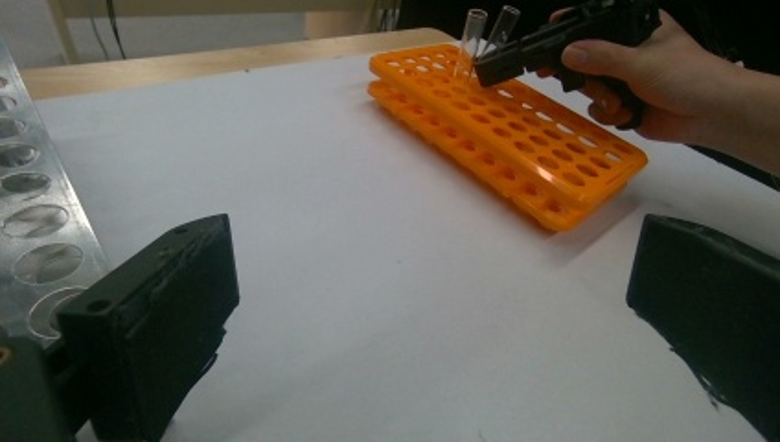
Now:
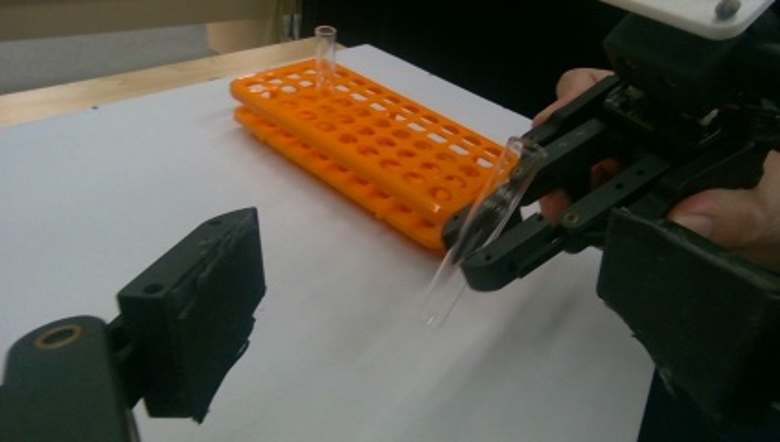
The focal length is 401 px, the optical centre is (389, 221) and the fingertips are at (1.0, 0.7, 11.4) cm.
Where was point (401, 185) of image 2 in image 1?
[537, 167]
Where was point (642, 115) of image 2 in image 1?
out of view
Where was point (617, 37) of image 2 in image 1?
out of view
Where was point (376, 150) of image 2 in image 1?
[508, 132]
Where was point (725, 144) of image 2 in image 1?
out of view
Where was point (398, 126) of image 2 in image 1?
[526, 113]
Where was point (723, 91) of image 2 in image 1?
out of view
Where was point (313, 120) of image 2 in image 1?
[448, 99]
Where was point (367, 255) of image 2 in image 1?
[487, 232]
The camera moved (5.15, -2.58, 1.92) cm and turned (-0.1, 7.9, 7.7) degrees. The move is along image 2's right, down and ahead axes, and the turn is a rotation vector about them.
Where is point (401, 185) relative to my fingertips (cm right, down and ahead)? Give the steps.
Same point in image 1: (537, 167)
Lens distortion: small
Corrected for the turn = (537, 167) rotated by (0.1, -7.9, -7.7) degrees = (469, 153)
Parallax in x = 469 − 401 = 68 px
Pixels from centre = 469 − 389 = 80 px
Depth = (focal length × move right − pixels from centre × move ahead) ÷ parallax = (401 × 5.15 − 80 × 1.92) ÷ 68 = (2065.15 − 153.6) ÷ 68 = 1911.55 ÷ 68 = 28.1 cm
Right of the camera = (x − centre x) × depth ÷ focal length = (401 − 389) × 28.1 ÷ 401 = 0.8 cm
Down from the camera = (y − centre y) × depth ÷ focal length = (185 − 221) × 28.1 ÷ 401 = -2.5 cm
Offset = (right, down, depth) − fingertips = (0.8, -2.5, 28.1) − (1.0, 0.7, 11.4) = (-0.2, -3.2, 16.7) cm
Would closing now pinch that exact spot? no
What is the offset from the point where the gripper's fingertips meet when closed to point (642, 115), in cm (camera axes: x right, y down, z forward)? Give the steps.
Same point in image 1: out of view, so can't triangulate
Depth ≈ 17.0 cm
Right of the camera ≈ 10.9 cm
Down from the camera ≈ -4.5 cm
Offset = (right, down, depth) − fingertips = (10.9, -4.5, 17.0) − (1.0, 0.7, 11.4) = (9.9, -5.2, 5.6) cm
Would closing now pinch that exact spot? no
